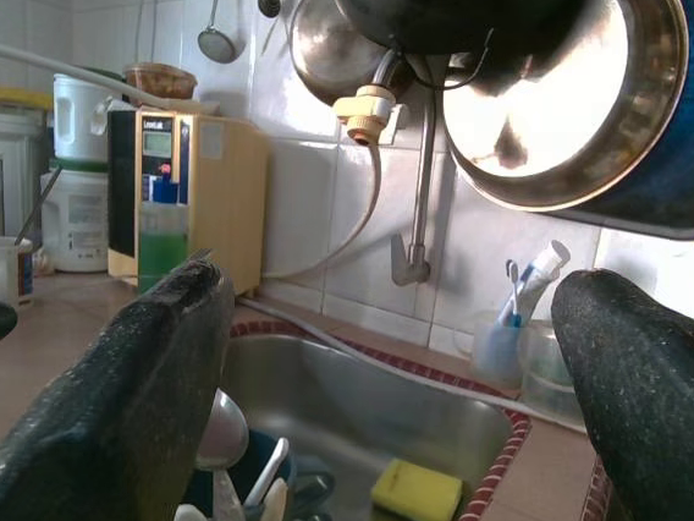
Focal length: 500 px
From where this photo was taken, how far away is the spot at pixel <270, 38> in cm? Leave out the unit.
81.3

how about the spot at pixel <233, 66>, is it farther than 48 centimetres from the camera
yep

Any idea how far the spot at pixel <233, 66> is from the spot at pixel <108, 347> in cm? Leave out the unit.
89.0

